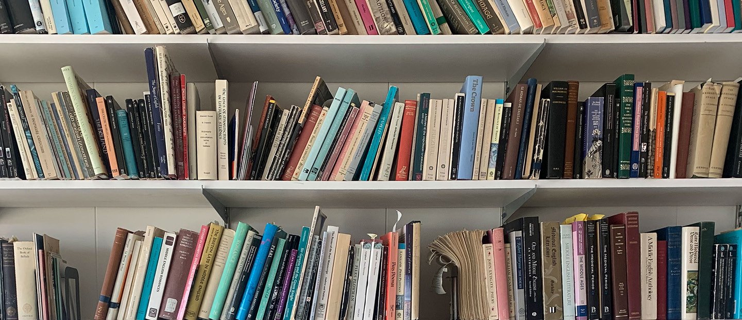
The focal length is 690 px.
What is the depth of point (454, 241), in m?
1.700
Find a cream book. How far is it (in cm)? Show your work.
Pixel: (723, 128)
Opposite edges: (714, 177), (731, 82)
Size in pixels = √((731 - 714)² + (177 - 82)²) = 97 px
Real size ≈ 23.0 cm
Distance from the camera = focal length · real size / size in pixels = 690 · 23.0 / 97 = 163.6 cm
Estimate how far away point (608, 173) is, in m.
1.631
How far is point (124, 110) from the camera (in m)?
1.600
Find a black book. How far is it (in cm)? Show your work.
Pixel: (555, 130)
Opposite edges: (552, 178), (557, 81)
Size in pixels = √((557 - 552)² + (178 - 81)²) = 97 px
Real size ≈ 23.1 cm
Distance from the camera = focal length · real size / size in pixels = 690 · 23.1 / 97 = 164.3 cm
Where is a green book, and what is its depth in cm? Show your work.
Pixel: (625, 123)
Opposite edges: (624, 177), (625, 74)
Size in pixels = √((625 - 624)² + (177 - 74)²) = 103 px
Real size ≈ 24.4 cm
Distance from the camera = focal length · real size / size in pixels = 690 · 24.4 / 103 = 163.5 cm
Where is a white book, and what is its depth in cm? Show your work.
Pixel: (222, 128)
Opposite edges: (221, 79), (222, 179)
Size in pixels = √((222 - 221)² + (179 - 79)²) = 100 px
Real size ≈ 23.3 cm
Distance from the camera = focal length · real size / size in pixels = 690 · 23.3 / 100 = 160.8 cm
